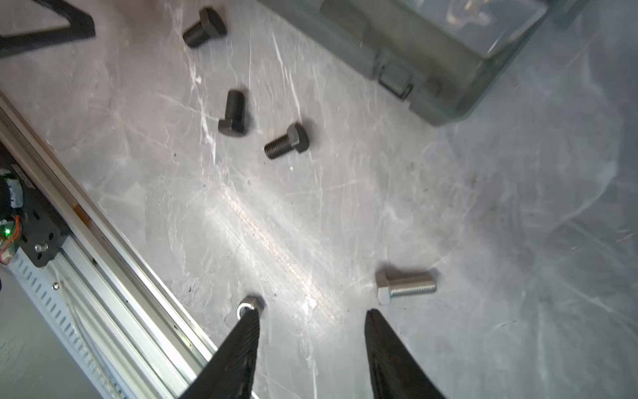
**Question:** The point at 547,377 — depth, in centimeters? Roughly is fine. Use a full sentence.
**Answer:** The range from the camera to the point at 547,377 is 19 cm.

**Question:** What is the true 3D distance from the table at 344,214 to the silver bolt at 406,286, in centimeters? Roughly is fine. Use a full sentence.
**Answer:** Measured in 3D, the distance from the table at 344,214 to the silver bolt at 406,286 is 8 cm.

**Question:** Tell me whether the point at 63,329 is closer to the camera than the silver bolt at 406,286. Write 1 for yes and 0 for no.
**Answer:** 0

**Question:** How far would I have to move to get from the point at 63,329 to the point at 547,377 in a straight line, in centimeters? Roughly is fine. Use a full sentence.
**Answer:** The distance of the point at 63,329 from the point at 547,377 is about 55 cm.

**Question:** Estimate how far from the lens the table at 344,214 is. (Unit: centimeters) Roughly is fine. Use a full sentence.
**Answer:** The table at 344,214 appears at a camera distance of 22 cm.

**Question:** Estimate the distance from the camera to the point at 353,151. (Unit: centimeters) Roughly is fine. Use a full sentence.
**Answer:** The image puts the point at 353,151 at a depth of 21 cm.

